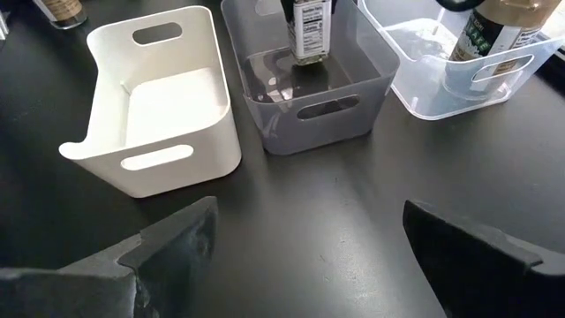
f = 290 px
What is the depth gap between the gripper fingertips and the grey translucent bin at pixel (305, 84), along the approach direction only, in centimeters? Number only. 27.4
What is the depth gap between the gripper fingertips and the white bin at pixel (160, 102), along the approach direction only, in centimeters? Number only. 26.9
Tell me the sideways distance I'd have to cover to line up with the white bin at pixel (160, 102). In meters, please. 0.171 to the left
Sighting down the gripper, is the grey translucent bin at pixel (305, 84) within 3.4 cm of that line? yes
